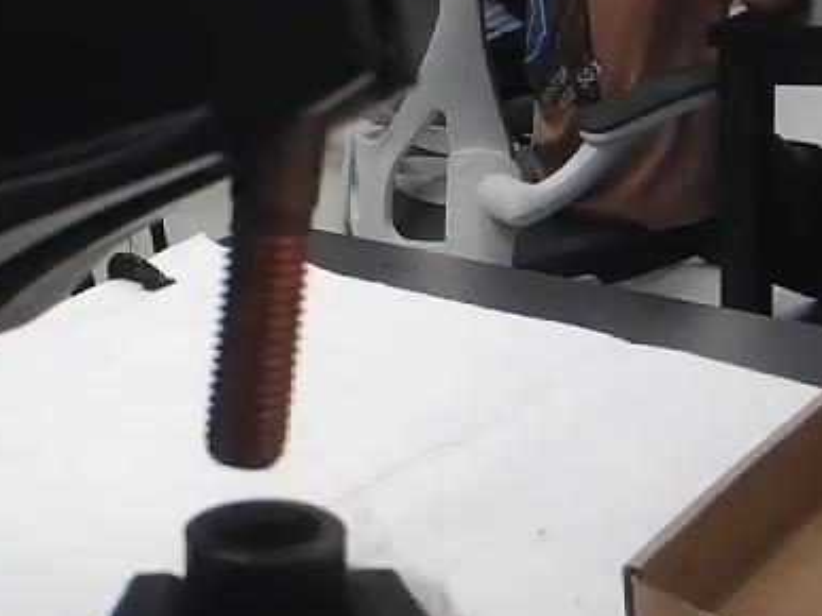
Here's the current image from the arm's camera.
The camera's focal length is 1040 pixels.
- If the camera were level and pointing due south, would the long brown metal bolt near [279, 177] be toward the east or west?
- East
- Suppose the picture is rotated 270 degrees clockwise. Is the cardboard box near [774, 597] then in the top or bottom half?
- Top
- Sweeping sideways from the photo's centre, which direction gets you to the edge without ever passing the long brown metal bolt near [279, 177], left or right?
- Right
